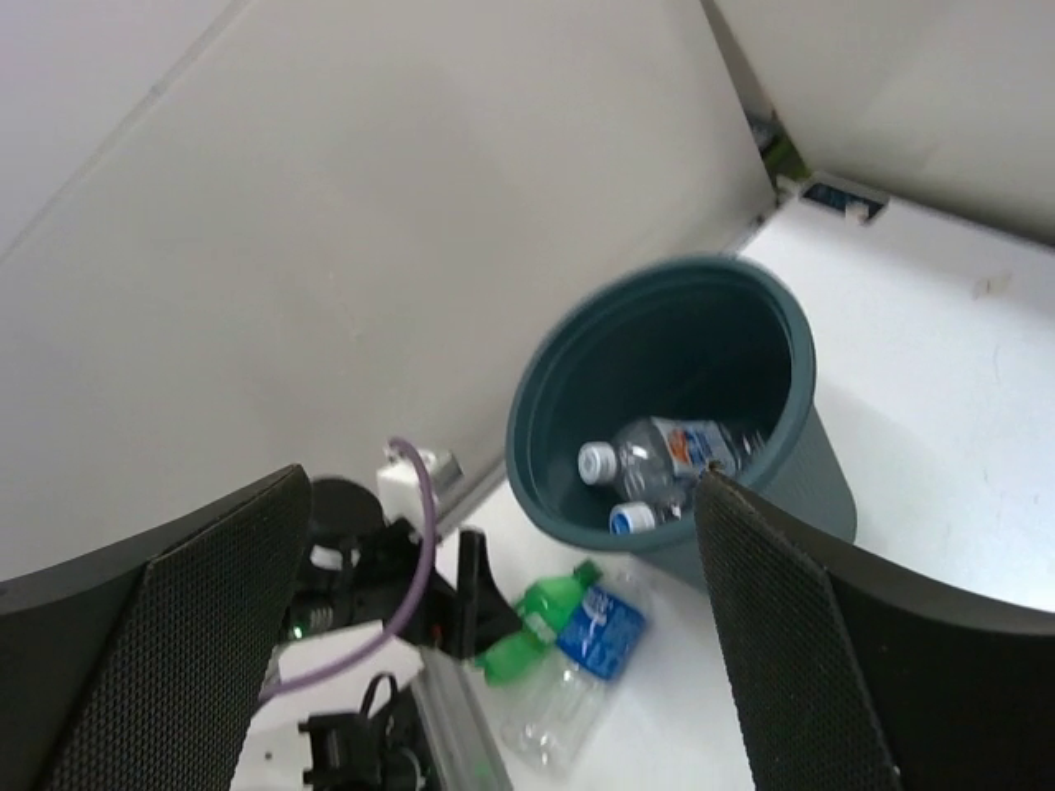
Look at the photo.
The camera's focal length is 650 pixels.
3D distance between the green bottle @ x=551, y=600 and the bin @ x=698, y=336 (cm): 29.5
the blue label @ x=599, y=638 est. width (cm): 6.2
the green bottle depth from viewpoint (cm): 63.8
